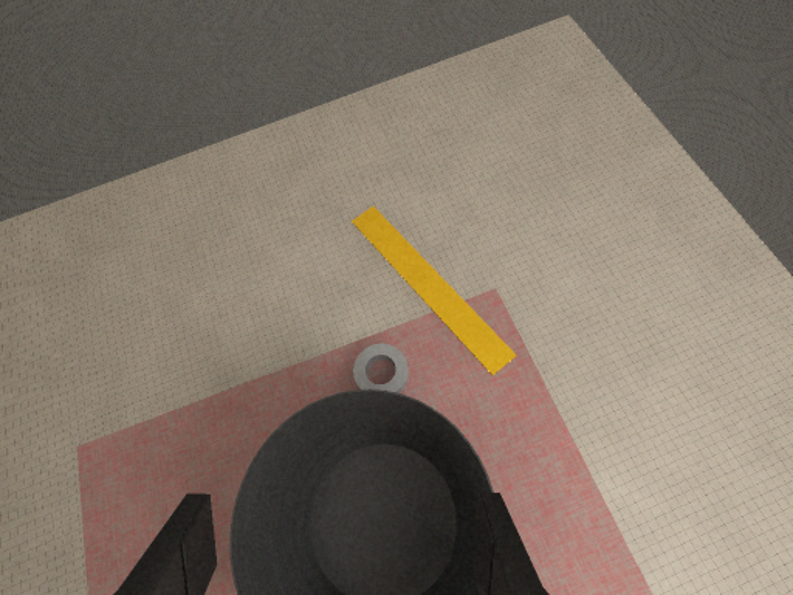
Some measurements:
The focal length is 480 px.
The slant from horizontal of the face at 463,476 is 75°.
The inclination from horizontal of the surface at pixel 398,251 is 0°.
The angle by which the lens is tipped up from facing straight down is 24°.
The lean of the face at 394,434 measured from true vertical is 21°.
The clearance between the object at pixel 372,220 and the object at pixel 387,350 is 0.06 m.
